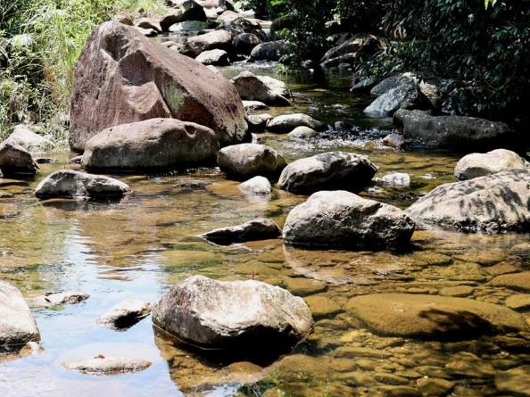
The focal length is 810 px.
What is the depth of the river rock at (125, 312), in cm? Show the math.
Opposite edges: (97, 322), (152, 305)
Actual size ≈ 30.2 cm
Apparent size = √((152 − 97)² + (322 − 305)²) = 58 px
Distance = focal length × actual size ÷ apparent size = 810 × 30.2 ÷ 58 = 421.8 cm
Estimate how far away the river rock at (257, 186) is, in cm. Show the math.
Opposite edges: (238, 186), (272, 187)
Actual size ≈ 30.7 cm
Apparent size = √((272 − 238)² + (187 − 186)²) = 34 px
Distance = focal length × actual size ÷ apparent size = 810 × 30.7 ÷ 34 = 731.4 cm
